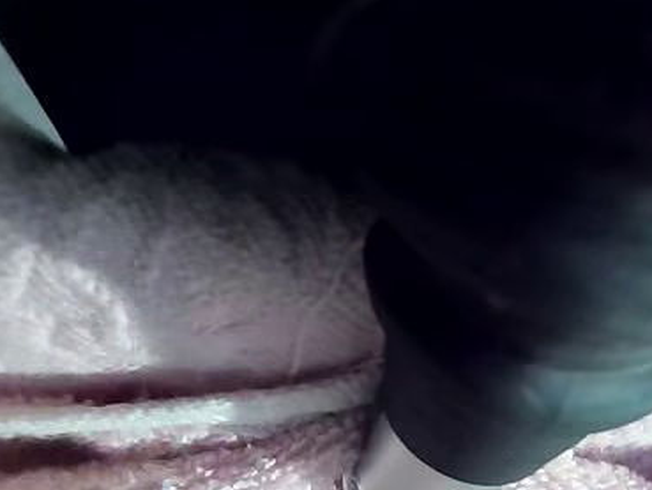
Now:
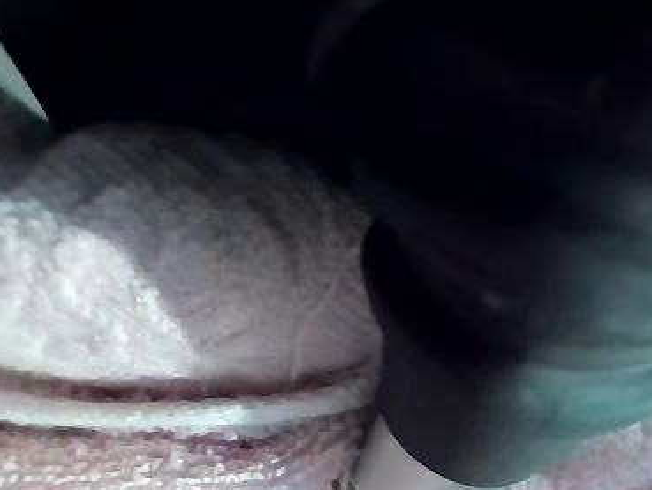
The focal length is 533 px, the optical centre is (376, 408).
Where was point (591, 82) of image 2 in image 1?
on the gripper
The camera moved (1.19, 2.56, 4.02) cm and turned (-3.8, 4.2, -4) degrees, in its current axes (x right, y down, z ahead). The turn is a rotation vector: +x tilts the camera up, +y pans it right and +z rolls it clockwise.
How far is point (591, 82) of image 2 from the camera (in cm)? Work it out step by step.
Match in image 1: it moves with the camera, so can't triangulate
Depth by eye ≈ 5.1 cm
